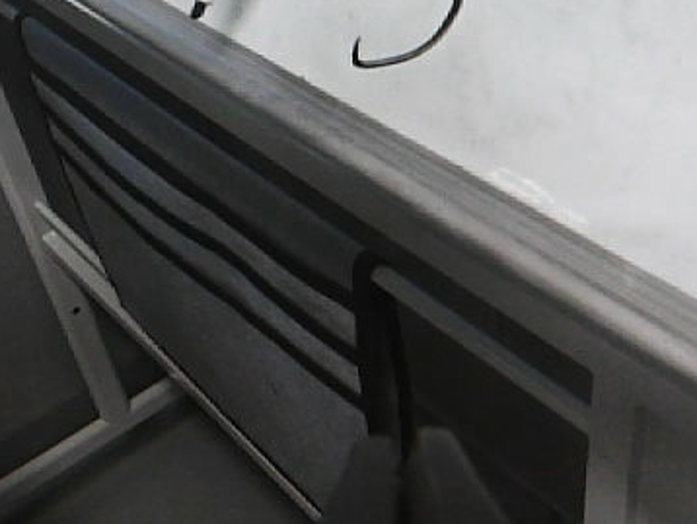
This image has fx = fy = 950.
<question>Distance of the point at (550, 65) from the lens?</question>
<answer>29.2 cm</answer>
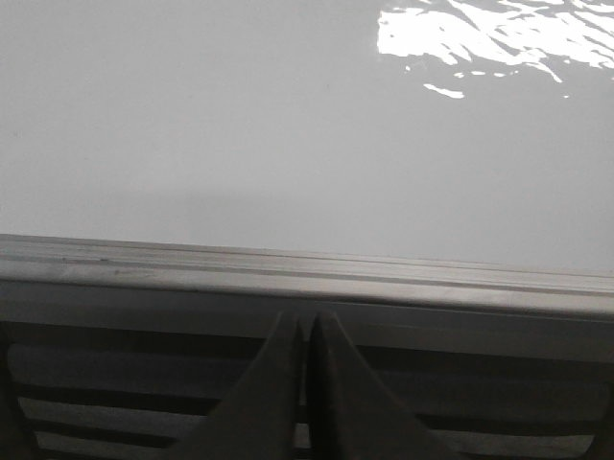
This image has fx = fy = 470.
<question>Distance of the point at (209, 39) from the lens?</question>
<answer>22.5 cm</answer>
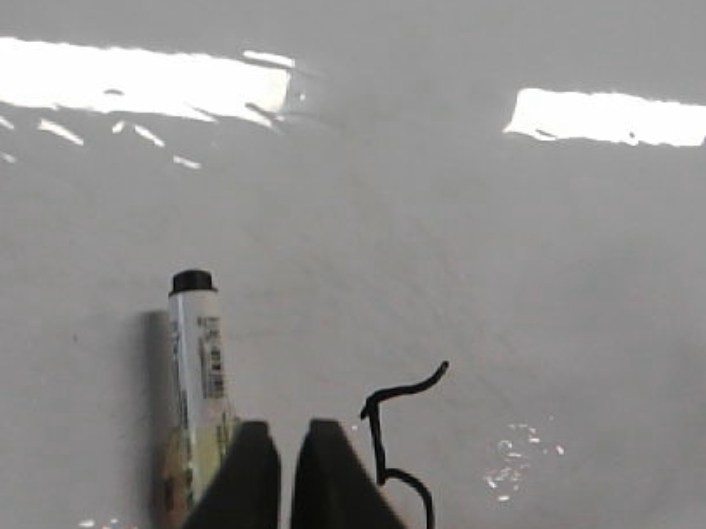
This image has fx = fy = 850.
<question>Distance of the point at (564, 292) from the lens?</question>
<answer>39.7 cm</answer>
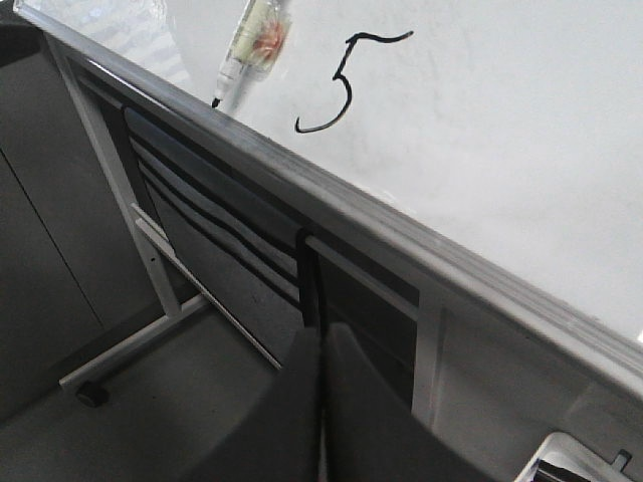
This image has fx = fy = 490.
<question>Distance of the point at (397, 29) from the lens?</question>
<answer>30.7 cm</answer>
